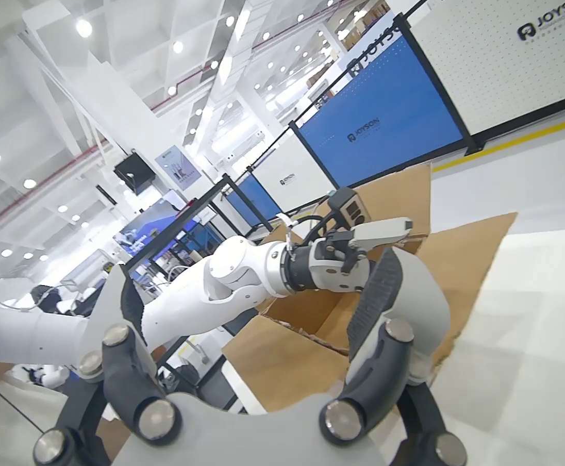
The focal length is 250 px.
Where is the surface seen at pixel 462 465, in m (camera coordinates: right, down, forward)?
(0.048, 0.061, 0.061)

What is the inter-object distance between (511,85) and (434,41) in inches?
23.40

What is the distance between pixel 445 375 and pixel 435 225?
5.149 ft

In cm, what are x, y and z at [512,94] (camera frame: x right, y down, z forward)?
(156.3, -93.8, 169.4)

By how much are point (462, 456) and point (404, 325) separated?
36 millimetres

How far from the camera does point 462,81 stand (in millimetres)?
1843

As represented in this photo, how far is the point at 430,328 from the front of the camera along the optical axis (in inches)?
3.19

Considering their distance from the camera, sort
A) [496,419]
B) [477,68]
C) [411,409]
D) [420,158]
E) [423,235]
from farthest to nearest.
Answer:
[420,158], [477,68], [423,235], [496,419], [411,409]

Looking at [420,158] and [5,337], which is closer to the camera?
[5,337]

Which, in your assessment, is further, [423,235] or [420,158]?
[420,158]

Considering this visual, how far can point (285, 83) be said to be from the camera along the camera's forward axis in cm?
605.5

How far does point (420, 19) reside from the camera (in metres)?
1.754

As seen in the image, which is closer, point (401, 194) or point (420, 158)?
point (401, 194)

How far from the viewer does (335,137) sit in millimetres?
3049

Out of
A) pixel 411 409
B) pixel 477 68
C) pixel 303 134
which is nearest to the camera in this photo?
pixel 411 409

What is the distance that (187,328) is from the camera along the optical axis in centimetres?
38.3

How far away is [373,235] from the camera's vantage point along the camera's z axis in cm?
23.2

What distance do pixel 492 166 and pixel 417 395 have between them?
7.478 ft

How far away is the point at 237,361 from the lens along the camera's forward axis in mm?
452

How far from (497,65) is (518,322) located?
2.075m

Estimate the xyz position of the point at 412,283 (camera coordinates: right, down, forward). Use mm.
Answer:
(43, 18, 85)

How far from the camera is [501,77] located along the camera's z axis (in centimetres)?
166.7

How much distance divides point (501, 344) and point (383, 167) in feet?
9.102
